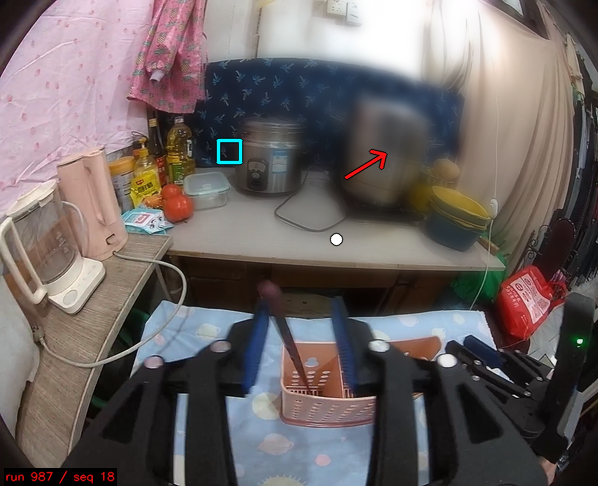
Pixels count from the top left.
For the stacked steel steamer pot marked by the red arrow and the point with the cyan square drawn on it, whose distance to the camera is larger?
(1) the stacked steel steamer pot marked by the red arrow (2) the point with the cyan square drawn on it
2

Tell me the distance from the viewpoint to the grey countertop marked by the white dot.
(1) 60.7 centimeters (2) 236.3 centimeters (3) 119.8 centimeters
1

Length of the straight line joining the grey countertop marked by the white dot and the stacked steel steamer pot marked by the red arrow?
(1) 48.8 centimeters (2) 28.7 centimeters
2

